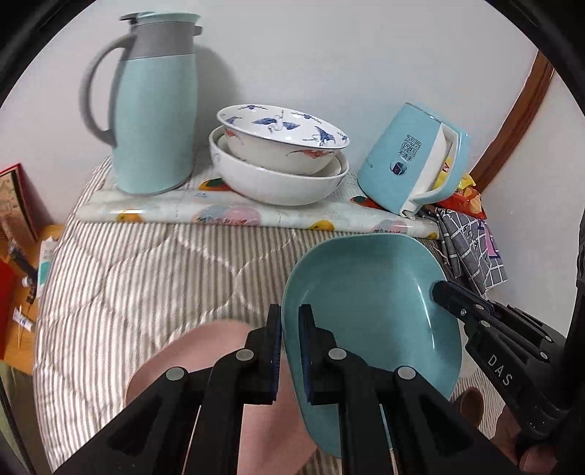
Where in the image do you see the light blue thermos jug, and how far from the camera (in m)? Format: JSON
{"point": [153, 109], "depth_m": 0.174}
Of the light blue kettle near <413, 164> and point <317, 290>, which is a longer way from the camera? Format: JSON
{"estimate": "light blue kettle near <413, 164>"}
